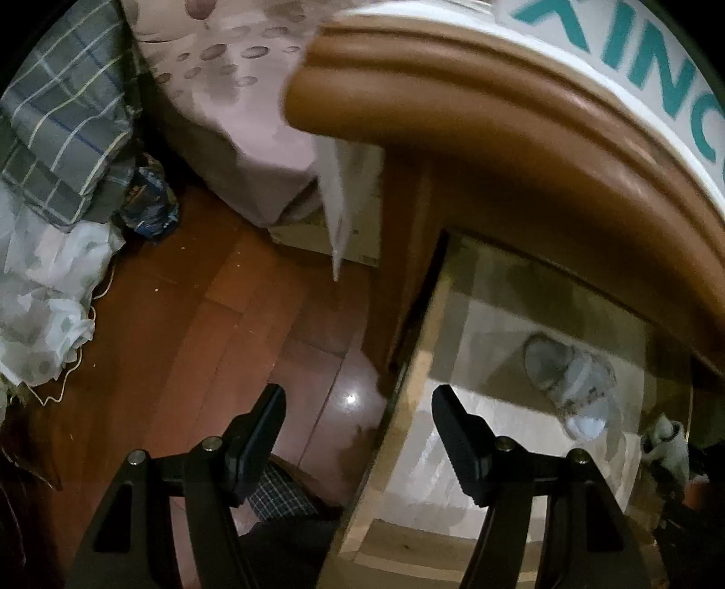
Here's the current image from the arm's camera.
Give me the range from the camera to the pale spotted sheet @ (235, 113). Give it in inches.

I'd say 13.1 in.

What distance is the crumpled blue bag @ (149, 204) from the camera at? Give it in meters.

The camera is 0.527 m from the crumpled blue bag @ (149, 204).

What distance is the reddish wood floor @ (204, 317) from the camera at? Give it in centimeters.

Estimated at 53.8 cm.

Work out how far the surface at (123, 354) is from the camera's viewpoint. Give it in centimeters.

51.2 cm from the camera.

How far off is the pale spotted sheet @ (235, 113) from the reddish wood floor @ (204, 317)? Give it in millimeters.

Estimated: 413 mm.

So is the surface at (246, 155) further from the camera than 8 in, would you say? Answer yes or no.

Yes.

